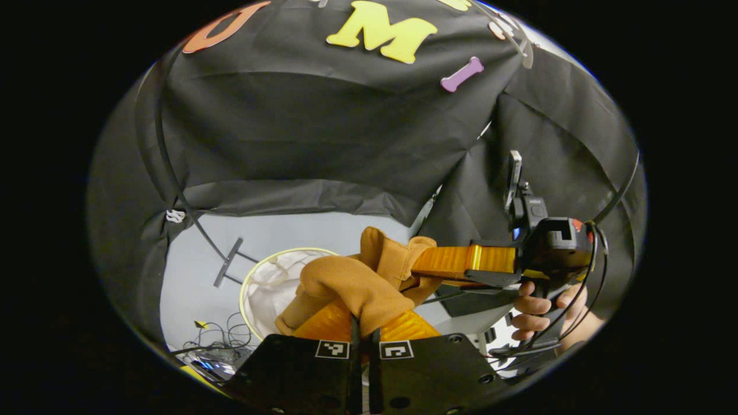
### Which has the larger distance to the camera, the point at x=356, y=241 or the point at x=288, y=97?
the point at x=356, y=241

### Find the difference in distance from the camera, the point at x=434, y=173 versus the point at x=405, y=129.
21.3 cm

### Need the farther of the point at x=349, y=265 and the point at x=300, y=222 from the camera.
the point at x=300, y=222

